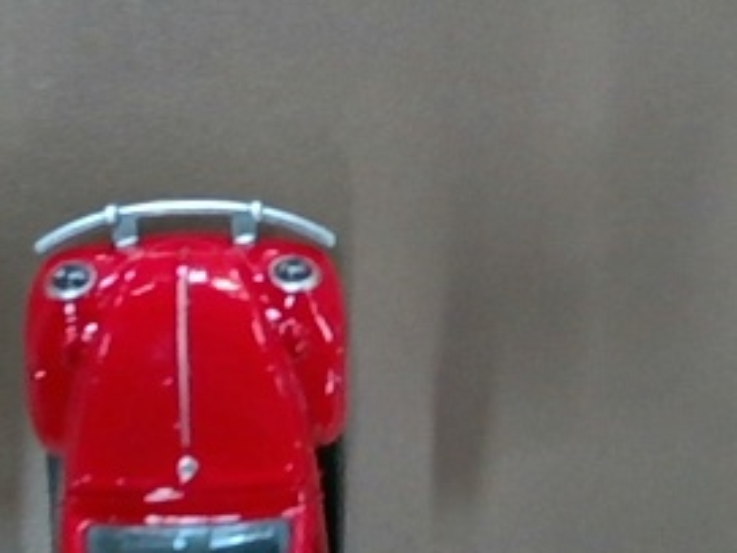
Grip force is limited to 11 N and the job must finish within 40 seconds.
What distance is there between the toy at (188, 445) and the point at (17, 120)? The estimated distance from the point at (17, 120) to the toy at (188, 445) is 5.5 cm.
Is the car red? Yes, the car is red.
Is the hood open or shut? The hood is shut.
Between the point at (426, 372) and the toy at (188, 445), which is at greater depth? Of the point at (426, 372) and the toy at (188, 445), the camera is farther from the point at (426, 372).
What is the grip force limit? 11 N
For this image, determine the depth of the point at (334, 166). The distance between the lens and the point at (334, 166) is 15.7 cm.
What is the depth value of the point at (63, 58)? The distance between the lens and the point at (63, 58) is 14.9 cm.
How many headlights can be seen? Two headlights can be seen.
